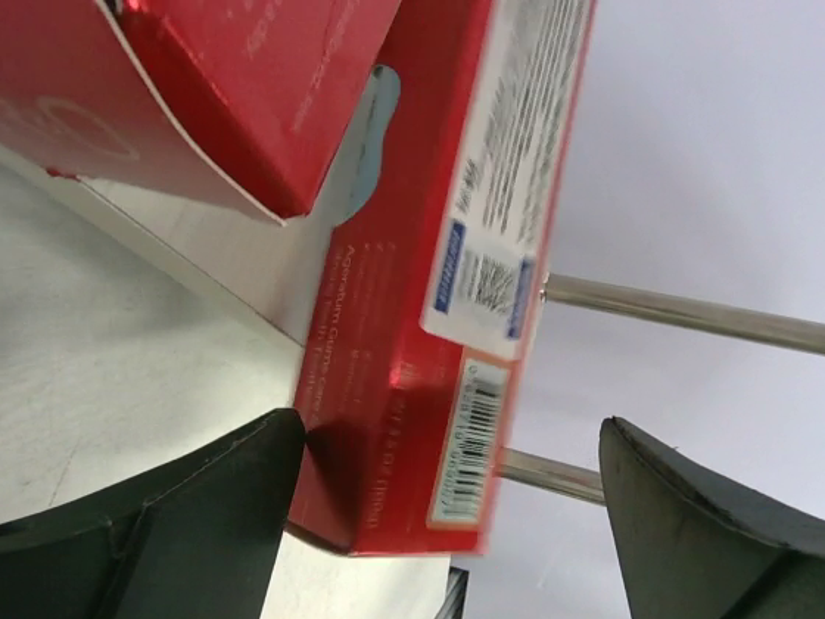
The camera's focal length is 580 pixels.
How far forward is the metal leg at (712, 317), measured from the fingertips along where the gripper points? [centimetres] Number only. 24.5
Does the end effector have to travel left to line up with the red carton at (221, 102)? yes
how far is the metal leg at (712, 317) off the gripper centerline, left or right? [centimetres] right: 19.9
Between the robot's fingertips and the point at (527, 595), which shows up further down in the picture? the point at (527, 595)
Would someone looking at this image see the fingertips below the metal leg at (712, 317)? yes
